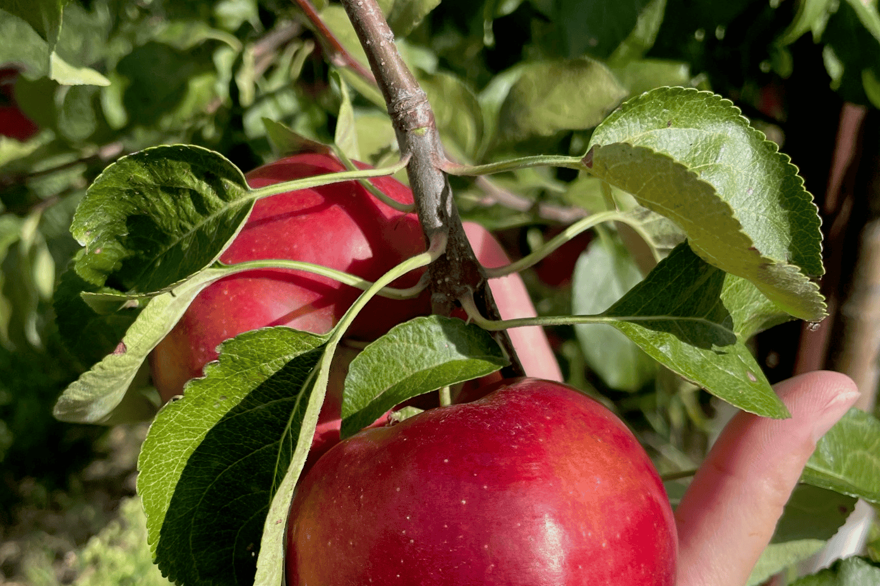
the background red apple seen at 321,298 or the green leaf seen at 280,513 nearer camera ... the green leaf
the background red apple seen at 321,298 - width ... 8.4 cm
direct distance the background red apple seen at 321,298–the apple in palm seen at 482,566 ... 7.7 cm
